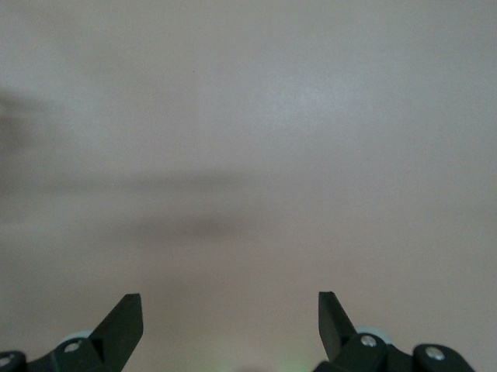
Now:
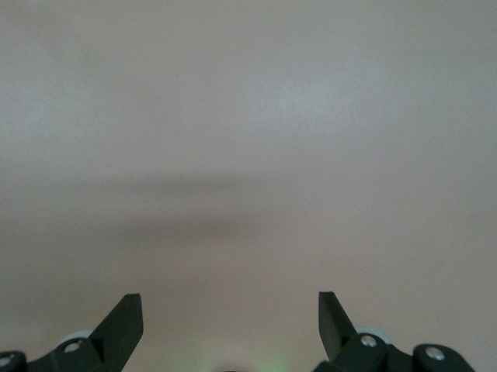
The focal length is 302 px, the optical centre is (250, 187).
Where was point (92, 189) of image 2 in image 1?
[106, 191]
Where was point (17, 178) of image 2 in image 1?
[27, 181]
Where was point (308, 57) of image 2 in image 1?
[329, 51]
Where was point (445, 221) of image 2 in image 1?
[470, 218]
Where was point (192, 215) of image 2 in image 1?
[209, 217]
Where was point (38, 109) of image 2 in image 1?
[48, 109]
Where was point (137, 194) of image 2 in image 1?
[152, 196]
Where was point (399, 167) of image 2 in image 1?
[423, 164]
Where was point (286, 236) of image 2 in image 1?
[307, 237]
